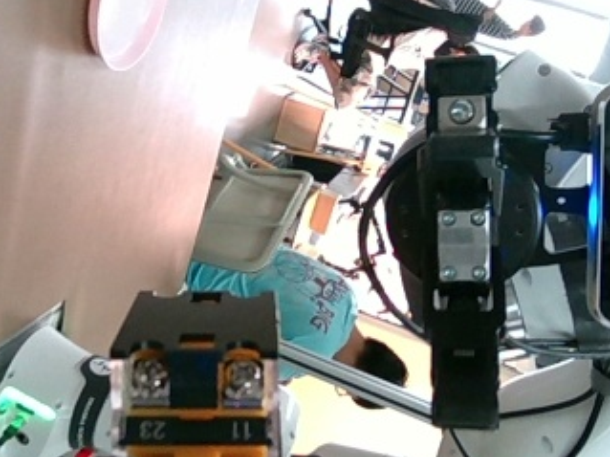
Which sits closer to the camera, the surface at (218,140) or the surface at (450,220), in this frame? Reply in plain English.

Between the surface at (218,140) and the surface at (450,220), the one more in the foreground is the surface at (450,220).

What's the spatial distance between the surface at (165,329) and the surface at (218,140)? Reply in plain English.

Straight-line distance, the surface at (165,329) to the surface at (218,140): 148.3 centimetres.

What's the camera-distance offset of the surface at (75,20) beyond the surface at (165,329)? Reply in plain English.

The distance from the camera to the surface at (75,20) minus the distance to the surface at (165,329) comes out to 71.4 centimetres.

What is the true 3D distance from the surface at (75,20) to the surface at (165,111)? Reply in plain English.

A string stretched from the surface at (75,20) to the surface at (165,111) would measure 38.5 centimetres.

